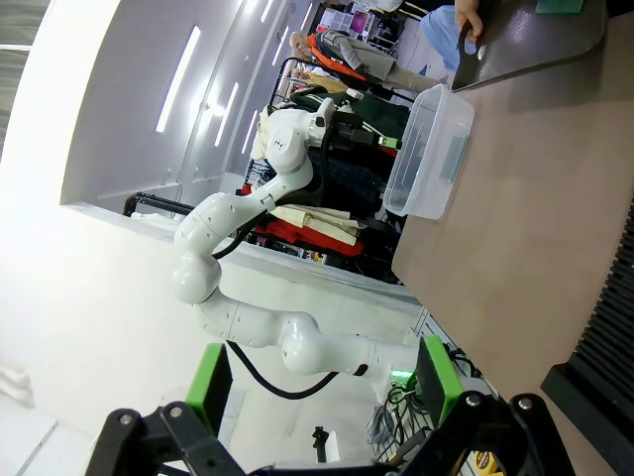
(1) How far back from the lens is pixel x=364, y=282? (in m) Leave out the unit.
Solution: 2.35
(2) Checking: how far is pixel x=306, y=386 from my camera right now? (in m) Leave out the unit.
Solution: 2.12
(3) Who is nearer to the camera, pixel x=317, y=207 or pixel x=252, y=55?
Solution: pixel x=317, y=207
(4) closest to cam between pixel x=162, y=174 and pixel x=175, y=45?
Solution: pixel x=175, y=45
